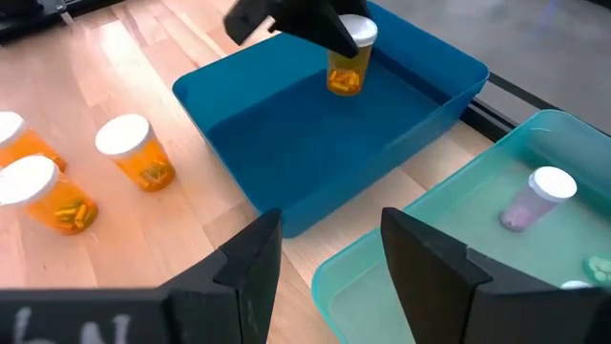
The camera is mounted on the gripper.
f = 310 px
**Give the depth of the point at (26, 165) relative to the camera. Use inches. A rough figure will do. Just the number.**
10

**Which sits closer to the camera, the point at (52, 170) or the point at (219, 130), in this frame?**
point at (52, 170)

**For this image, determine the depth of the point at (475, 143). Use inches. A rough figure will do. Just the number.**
13

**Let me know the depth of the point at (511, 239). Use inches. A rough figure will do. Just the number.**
10

